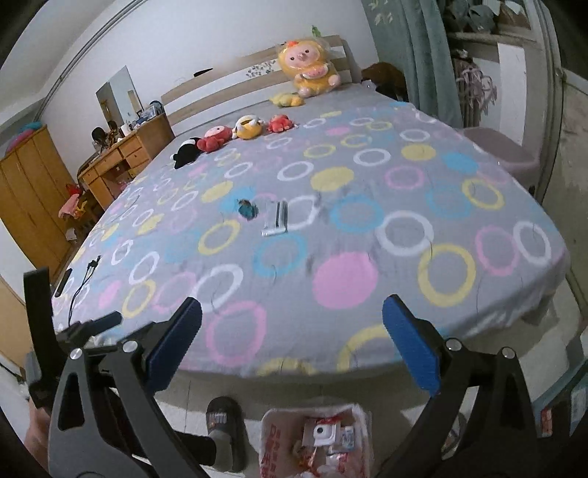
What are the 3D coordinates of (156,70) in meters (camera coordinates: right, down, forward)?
(-1.371, -1.648, 1.480)

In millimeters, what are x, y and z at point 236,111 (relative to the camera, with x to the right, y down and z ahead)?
(-530, -1134, 1792)

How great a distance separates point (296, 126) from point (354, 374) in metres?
0.983

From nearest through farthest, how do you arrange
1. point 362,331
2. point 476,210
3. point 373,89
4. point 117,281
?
point 362,331, point 476,210, point 117,281, point 373,89

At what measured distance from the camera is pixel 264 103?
65.72 inches

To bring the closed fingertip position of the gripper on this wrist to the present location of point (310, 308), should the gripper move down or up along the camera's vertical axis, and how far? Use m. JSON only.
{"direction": "down", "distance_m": 0.063}

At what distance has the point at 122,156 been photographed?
1588mm

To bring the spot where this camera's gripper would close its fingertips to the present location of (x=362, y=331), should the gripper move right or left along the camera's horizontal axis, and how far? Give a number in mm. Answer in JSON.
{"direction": "right", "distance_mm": 85}

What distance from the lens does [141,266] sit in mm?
492

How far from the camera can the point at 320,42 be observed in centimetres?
124.3

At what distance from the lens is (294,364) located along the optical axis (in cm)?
26.7

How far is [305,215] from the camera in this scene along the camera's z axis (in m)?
0.457

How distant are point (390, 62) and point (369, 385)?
2005 mm

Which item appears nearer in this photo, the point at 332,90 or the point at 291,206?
the point at 291,206

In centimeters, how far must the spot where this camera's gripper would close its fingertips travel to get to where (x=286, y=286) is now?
21.6

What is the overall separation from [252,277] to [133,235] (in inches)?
21.99

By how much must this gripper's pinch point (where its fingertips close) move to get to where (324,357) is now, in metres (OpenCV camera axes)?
(0.037, 0.120, 0.132)

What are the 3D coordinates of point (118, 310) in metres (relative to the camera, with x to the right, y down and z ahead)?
(-0.414, 0.175, 0.393)

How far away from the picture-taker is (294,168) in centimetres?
62.2

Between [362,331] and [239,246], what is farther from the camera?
[239,246]

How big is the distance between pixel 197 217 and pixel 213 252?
0.589 ft

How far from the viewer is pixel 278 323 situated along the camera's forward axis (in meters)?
0.299

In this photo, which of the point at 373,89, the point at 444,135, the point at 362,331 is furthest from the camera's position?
the point at 373,89

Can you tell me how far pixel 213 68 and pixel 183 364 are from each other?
2173 millimetres

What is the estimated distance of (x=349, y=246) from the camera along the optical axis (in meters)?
0.365

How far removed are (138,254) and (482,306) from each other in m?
0.779

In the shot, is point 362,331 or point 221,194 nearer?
point 362,331
